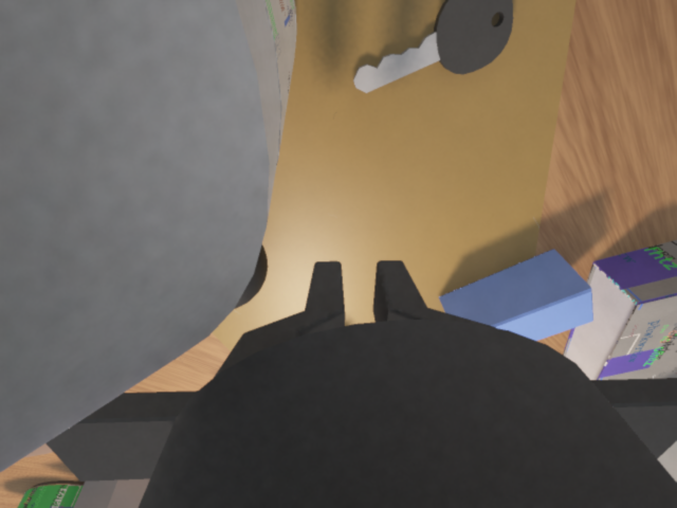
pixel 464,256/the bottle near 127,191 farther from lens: pixel 464,256
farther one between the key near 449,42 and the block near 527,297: block
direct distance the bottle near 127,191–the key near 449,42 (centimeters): 12
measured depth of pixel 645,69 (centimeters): 12
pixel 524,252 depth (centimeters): 18
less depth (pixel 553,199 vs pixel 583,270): pixel 553,199
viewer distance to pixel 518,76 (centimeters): 12
